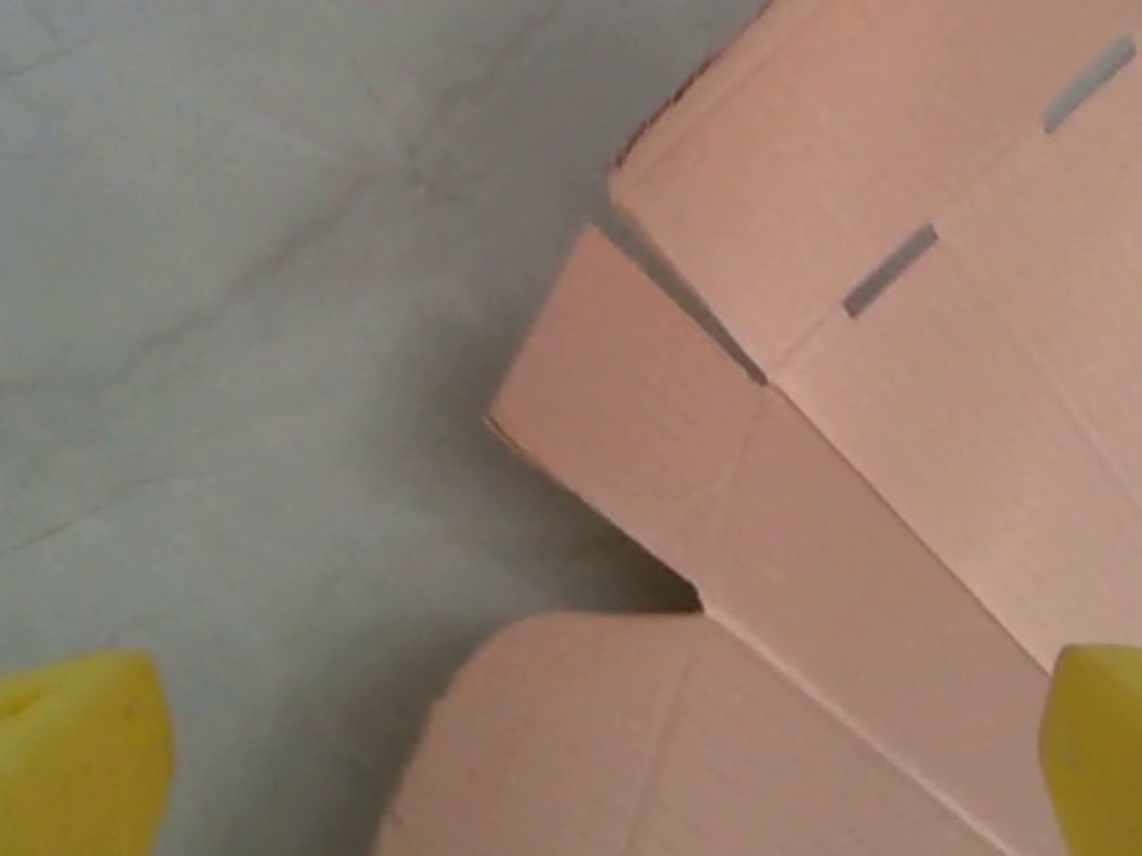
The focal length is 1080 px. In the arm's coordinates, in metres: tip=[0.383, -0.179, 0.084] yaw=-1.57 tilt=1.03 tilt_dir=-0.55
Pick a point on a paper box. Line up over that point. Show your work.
Paper box: at (1025, 370)
Where the gripper would land: (276, 709)
Offset right in the image ≈ 0.122 m
Offset up in the image ≈ 0.058 m
Image right, in the arm's axes = (cos(yaw), sin(yaw)) = (cos(-1.57), sin(-1.57)) = (0.001, -1.000)
Image up, in the arm's axes = (-sin(yaw), cos(yaw)) = (1.000, 0.001)
Move = offset right × image right + offset up × image up = 0.122 × (0.001, -1.000) + 0.058 × (1.000, 0.001) = (0.058, -0.122) m
Target = tip + move = (0.383, -0.179) + (0.058, -0.122) = (0.441, -0.301) m
Distance to move = √(0.058² + (-0.122)²) = 0.135 m
Lined up to begin with (within 0.02 m)? 0.135 ≥ 0.02, so no
